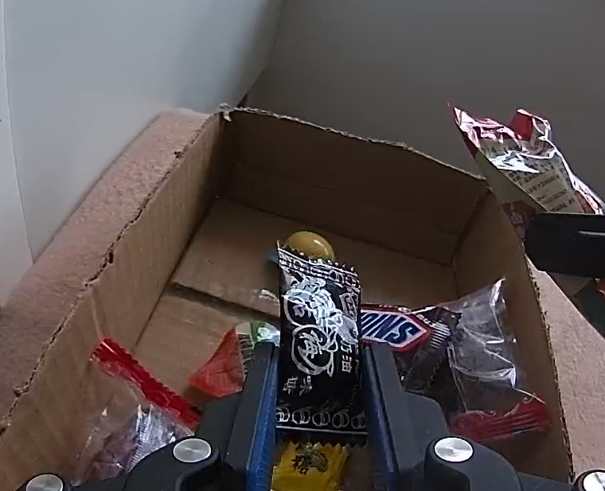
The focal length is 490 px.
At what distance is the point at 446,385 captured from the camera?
177 millimetres

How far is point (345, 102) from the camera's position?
79.5 centimetres

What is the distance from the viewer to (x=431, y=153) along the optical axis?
82.3 cm

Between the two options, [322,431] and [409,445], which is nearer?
[409,445]

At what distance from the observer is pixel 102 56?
0.812 feet

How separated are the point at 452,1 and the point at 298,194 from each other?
1.818 feet

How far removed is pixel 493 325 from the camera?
0.188 meters

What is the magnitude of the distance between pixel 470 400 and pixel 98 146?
25.5 centimetres

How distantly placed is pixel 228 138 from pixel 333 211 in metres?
0.075

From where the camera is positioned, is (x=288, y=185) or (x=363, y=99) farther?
(x=363, y=99)

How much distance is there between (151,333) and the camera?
212mm

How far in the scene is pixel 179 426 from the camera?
0.160 m

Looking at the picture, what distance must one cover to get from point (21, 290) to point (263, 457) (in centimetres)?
18.8

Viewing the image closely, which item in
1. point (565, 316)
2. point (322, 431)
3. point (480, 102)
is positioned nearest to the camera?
point (322, 431)

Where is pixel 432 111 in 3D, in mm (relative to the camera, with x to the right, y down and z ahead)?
(216, -223, 775)

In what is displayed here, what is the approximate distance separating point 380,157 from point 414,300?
81 mm

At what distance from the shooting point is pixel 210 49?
44.7cm

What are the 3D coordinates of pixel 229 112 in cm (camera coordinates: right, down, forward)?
(-4.0, -7.2, 25.9)

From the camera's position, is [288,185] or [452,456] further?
[288,185]

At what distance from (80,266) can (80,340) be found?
0.101 metres

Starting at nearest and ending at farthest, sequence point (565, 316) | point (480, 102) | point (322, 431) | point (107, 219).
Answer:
point (322, 431) → point (107, 219) → point (565, 316) → point (480, 102)

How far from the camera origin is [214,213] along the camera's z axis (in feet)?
0.913

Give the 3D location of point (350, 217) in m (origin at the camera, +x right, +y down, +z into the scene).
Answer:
(0.028, -0.016, 0.287)
